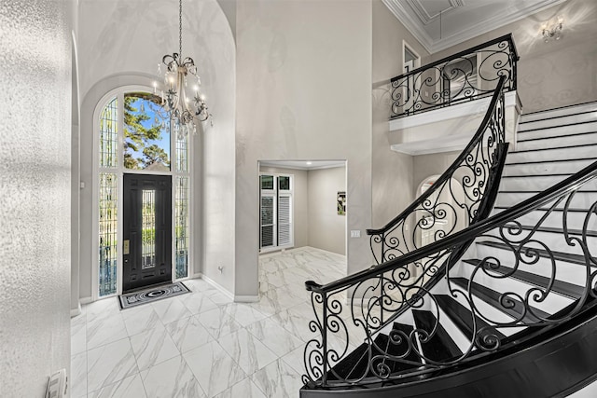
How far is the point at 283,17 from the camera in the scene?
4.08 m

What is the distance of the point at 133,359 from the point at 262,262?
4.06m

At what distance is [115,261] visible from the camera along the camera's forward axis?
4508mm

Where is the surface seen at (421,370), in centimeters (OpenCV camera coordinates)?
(76, 106, 150)

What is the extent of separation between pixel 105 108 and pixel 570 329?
247 inches

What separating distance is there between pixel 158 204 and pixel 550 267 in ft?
18.8

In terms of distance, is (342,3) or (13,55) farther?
(342,3)

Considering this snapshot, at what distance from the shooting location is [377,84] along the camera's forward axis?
417cm

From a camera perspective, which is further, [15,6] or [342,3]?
[342,3]

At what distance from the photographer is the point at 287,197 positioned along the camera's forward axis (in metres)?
8.12

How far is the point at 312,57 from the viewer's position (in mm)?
4105

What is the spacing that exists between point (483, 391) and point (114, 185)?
5.59m

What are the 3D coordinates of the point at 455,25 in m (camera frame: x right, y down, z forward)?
(3.41, -3.76, 5.28)

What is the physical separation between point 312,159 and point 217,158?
190 centimetres

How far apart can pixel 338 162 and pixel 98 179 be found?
4.25m

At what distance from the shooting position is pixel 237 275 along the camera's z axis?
13.6ft

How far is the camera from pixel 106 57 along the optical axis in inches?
161

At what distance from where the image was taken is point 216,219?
4.76 metres

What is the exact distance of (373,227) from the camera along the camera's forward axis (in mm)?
4121

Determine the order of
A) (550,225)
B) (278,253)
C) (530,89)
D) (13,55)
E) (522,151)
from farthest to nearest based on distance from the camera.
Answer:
1. (278,253)
2. (530,89)
3. (522,151)
4. (550,225)
5. (13,55)

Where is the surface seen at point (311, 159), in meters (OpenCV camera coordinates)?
(0.21, -0.66, 4.12)

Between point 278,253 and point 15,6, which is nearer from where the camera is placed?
point 15,6

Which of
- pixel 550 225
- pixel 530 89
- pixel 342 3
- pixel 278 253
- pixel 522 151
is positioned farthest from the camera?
pixel 278 253
